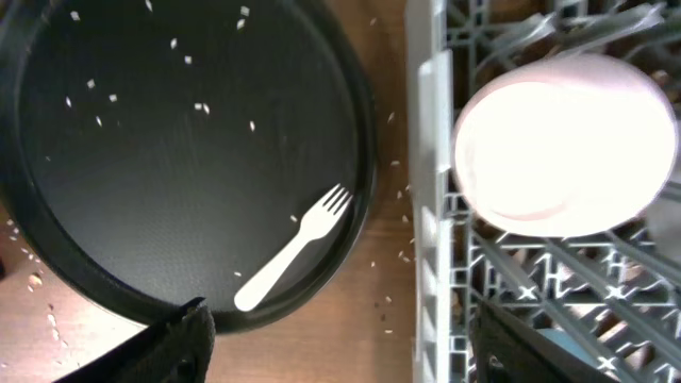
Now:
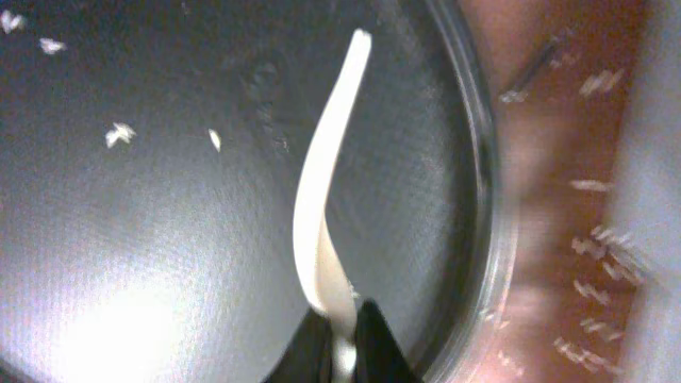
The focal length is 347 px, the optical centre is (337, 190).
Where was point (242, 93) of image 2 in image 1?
[245, 127]
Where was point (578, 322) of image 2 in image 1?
[400, 242]
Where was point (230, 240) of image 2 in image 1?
[233, 198]
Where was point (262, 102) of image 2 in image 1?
[253, 131]
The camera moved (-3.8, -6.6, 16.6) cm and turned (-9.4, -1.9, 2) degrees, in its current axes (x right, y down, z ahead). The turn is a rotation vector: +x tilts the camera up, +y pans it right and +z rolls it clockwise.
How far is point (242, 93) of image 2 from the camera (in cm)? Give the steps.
In image 1: (245, 127)
Lens distortion: small
Corrected for the turn = (245, 127) rotated by (9.4, 1.9, -2) degrees = (250, 70)
Shift in y = 70 - 93 = -23 px
Pixels from centre = 70 - 190 = -120 px
Depth = (focal length * move down - pixels from centre * move ahead) / shift = (347 * (-6.6) - (-120) * 16.6) / (-23) = (-2290.2 - (-1992)) / (-23) = -298.2 / (-23) = 13.0 cm
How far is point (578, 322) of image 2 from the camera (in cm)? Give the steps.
In image 1: (400, 242)
Lens distortion: small
Corrected for the turn = (400, 242) rotated by (9.4, 1.9, -2) degrees = (412, 182)
Shift in x = 412 - 578 = -166 px
Pixels from centre = 412 - 337 = 75 px
Depth = (focal length * move right - pixels from centre * move ahead) / shift = (347 * (-3.8) - 75 * 16.6) / (-166) = (-1318.6 - 1245) / (-166) = -2563.6 / (-166) = 15.4 cm
